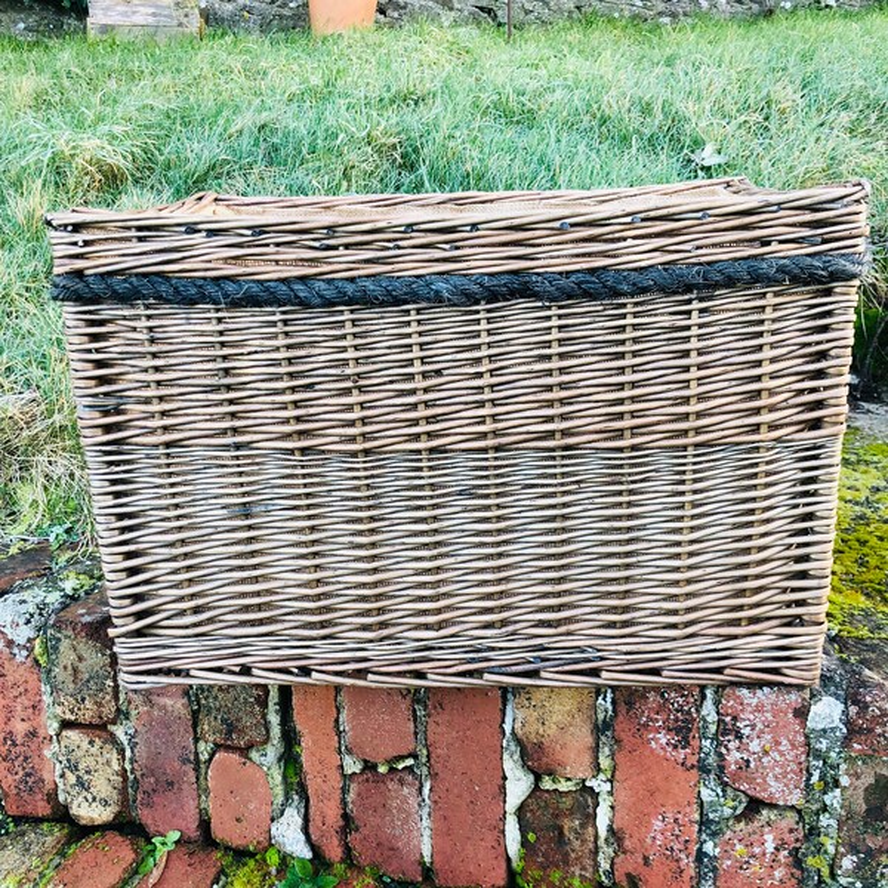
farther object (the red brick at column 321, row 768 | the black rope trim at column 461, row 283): red brick
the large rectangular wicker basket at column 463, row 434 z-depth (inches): 47.3
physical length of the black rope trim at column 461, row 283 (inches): 27.7
